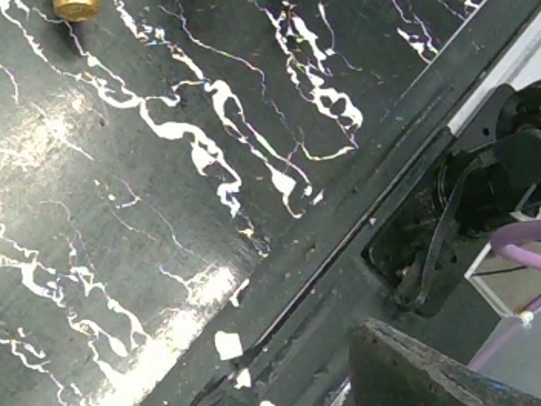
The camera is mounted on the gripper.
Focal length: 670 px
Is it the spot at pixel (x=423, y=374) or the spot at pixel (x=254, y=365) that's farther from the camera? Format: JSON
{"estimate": "spot at pixel (x=254, y=365)"}
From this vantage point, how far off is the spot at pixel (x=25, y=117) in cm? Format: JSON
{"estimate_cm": 41.3}
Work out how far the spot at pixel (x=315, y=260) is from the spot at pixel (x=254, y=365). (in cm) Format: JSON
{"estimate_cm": 8.7}
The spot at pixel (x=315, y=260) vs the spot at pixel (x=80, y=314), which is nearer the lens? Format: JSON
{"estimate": "spot at pixel (x=80, y=314)"}
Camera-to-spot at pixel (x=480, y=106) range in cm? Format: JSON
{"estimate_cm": 57.0}
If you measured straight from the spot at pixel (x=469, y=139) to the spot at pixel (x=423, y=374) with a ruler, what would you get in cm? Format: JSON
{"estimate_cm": 45.5}
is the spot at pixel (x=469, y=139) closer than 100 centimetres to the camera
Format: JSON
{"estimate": true}
